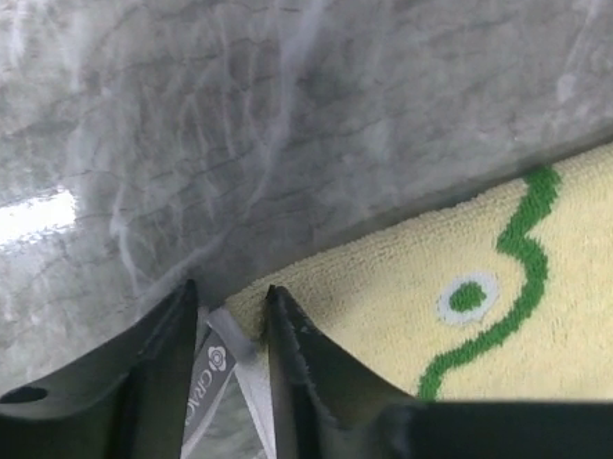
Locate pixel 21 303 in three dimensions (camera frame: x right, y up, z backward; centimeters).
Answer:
(-7.6, -2.0, -13.7)

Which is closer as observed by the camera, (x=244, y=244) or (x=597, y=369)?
(x=244, y=244)

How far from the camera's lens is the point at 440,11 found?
0.13 metres

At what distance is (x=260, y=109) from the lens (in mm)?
132

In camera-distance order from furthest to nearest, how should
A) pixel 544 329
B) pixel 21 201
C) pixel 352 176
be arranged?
pixel 544 329
pixel 352 176
pixel 21 201

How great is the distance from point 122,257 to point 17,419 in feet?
0.32

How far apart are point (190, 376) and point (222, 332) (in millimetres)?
16

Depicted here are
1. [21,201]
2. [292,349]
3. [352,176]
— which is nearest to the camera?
[292,349]

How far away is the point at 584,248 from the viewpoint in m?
0.17

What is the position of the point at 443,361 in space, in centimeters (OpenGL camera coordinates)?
(4.3, -4.2, -17.7)

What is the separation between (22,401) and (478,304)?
0.442 ft

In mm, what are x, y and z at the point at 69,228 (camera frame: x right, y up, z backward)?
(-60, 0, -132)

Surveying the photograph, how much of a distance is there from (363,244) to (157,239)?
5.7 cm

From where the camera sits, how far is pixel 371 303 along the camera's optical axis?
0.16 m

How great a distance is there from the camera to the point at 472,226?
158 mm

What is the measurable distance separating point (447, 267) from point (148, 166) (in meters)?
0.09

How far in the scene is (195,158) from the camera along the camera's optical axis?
0.436ft

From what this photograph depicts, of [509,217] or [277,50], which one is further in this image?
[509,217]

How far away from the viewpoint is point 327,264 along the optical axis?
0.15 metres

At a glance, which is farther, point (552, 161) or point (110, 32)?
point (552, 161)

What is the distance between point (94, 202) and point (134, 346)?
4.9cm

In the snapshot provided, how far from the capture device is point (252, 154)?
13.6 cm

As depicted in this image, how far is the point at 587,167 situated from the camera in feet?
0.53
